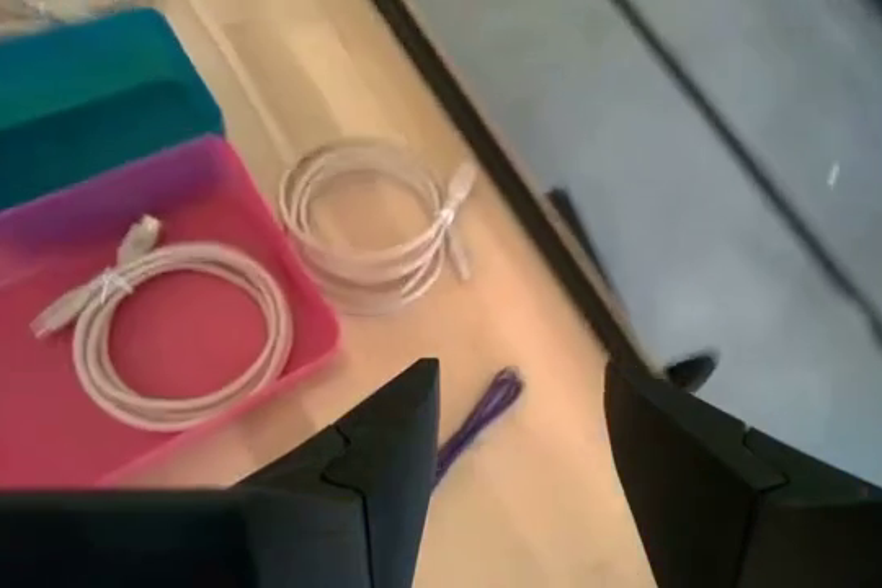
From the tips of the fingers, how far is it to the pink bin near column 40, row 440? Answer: approximately 40.6 centimeters
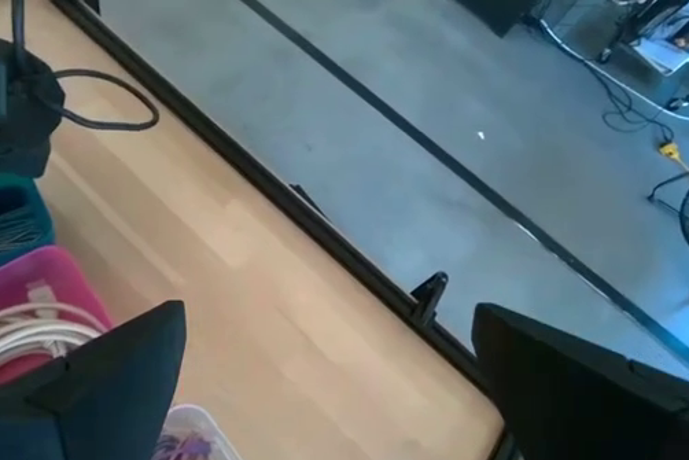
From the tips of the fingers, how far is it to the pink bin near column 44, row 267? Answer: approximately 38.2 centimeters
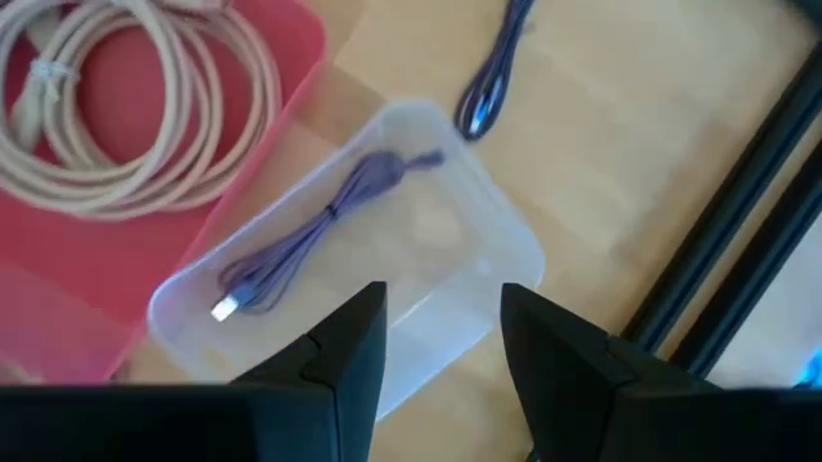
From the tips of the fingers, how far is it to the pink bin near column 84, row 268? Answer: approximately 29.6 centimeters
